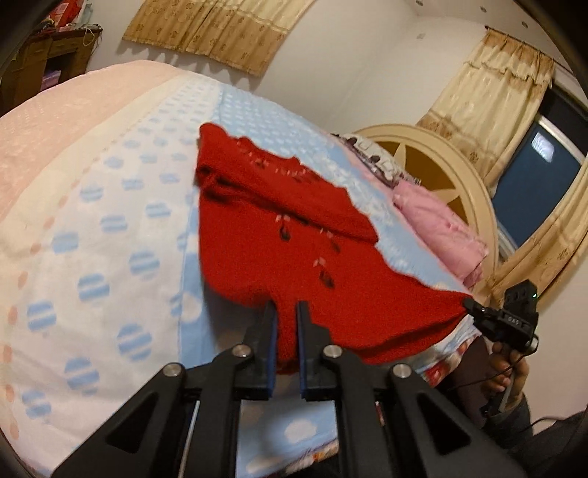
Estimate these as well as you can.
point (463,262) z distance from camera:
71.0 centimeters
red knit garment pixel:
(279,221)
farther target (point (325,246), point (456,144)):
point (456,144)
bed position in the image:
(110,221)
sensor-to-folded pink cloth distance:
78.7 centimeters
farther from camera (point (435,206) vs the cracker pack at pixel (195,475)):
cracker pack not found
